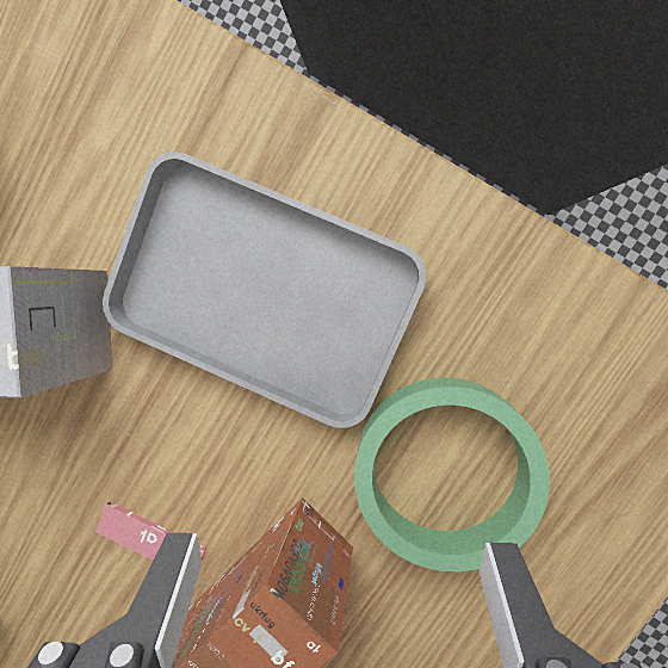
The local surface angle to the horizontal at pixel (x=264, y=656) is 0°.
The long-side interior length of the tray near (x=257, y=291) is 5.7 inches.
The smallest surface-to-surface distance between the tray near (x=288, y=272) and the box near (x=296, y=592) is 2.0 inches.
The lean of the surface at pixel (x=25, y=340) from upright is 0°.
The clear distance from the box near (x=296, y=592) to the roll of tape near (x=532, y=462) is 0.9 inches.
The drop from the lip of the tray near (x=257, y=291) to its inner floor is 0.6 inches.
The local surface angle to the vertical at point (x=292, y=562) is 0°.
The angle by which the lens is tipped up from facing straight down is 9°.
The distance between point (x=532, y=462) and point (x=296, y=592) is 4.9 inches.
